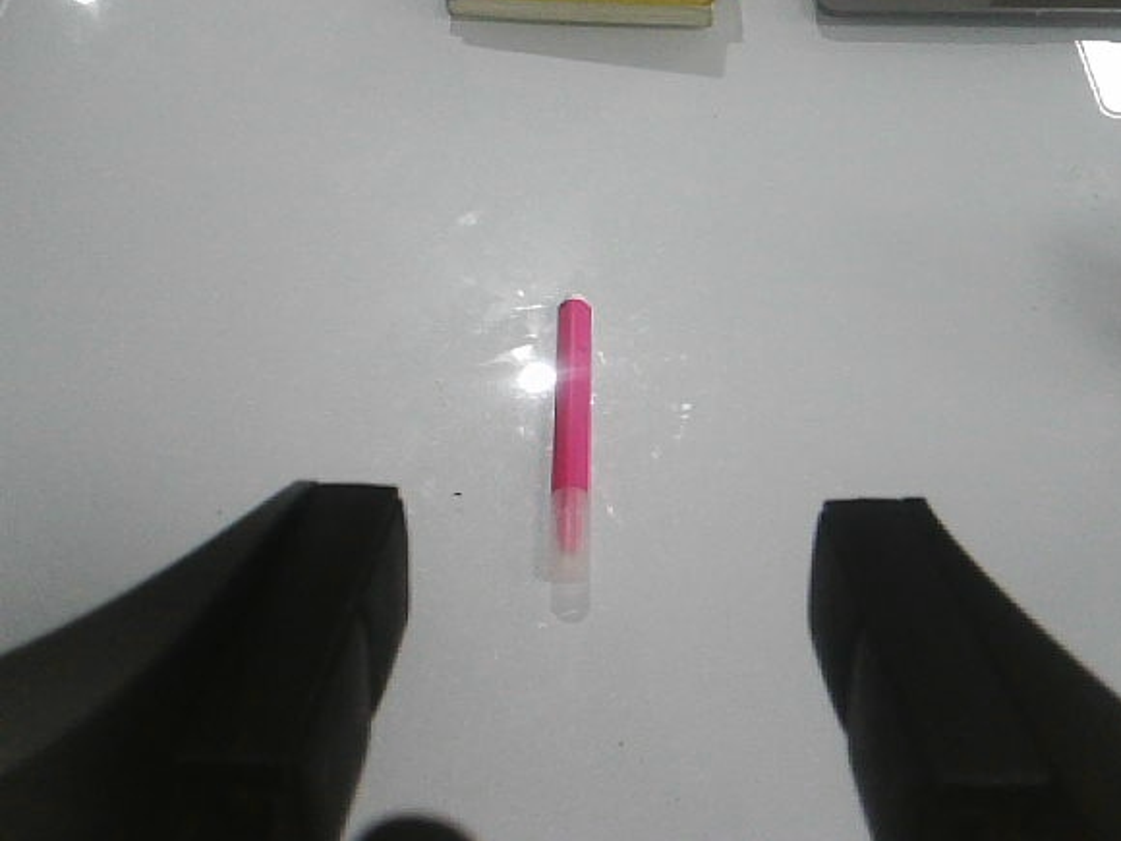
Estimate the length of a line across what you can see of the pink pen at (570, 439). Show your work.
True span ~ 14.3 cm
Endpoints: (568, 617), (573, 296)
Apparent span = sqrt((573 - 568)**2 + (617 - 296)**2) = 321 px
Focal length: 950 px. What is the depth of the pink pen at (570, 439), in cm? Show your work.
Distance = focal length * true span / apparent span = 950 * 14.3 / 321 = 42.3 cm
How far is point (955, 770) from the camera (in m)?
0.072
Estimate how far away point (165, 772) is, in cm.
7.5
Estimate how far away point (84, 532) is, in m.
0.383
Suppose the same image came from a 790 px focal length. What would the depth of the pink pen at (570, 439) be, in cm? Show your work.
Distance = focal length * true span / apparent span = 790 * 14.3 / 321 = 35.2 cm
